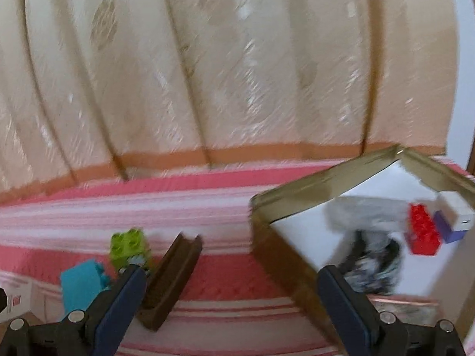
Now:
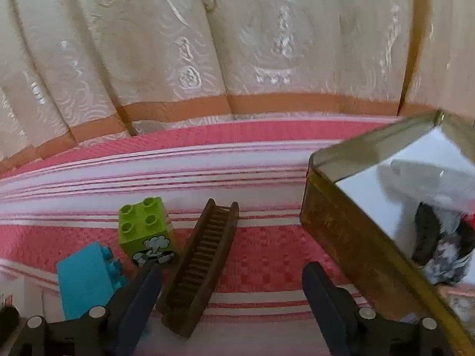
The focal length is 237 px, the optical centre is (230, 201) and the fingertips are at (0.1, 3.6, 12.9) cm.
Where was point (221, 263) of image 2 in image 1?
[185, 279]
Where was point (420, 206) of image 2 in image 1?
[355, 232]
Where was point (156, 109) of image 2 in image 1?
[145, 158]
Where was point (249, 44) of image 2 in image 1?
[222, 104]
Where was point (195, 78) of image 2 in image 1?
[177, 134]
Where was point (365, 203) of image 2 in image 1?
[300, 235]
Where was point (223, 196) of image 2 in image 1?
[192, 231]
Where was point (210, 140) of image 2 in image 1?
[188, 186]
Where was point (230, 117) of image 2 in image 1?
[207, 166]
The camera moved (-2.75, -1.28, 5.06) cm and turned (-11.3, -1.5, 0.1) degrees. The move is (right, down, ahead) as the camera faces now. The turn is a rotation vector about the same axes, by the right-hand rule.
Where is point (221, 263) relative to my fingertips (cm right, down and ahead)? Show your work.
In image 1: (185, 279)
Lens distortion: too large to triangulate
Depth by eye ≈ 14.5 cm
Right of the camera = (x − centre x) × depth ÷ focal length = (221 − 230) × 14.5 ÷ 237 = -0.6 cm
Down from the camera = (y − centre y) × depth ÷ focal length = (263 − 201) × 14.5 ÷ 237 = 3.8 cm
Offset = (right, down, depth) − fingertips = (-0.6, 3.8, 14.5) − (0.1, 3.6, 12.9) = (-0.7, 0.2, 1.6) cm
Between the fingers? maybe
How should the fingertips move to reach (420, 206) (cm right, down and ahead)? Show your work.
In image 1: (355, 232)
Lens distortion: too large to triangulate
Depth by eye ≈ 13.5 cm
Right of the camera ≈ 14.3 cm
Down from the camera ≈ 0.3 cm
Offset = (right, down, depth) − fingertips = (14.3, 0.3, 13.5) − (0.1, 3.6, 12.9) = (14.2, -3.3, 0.6) cm
Between the fingers? no
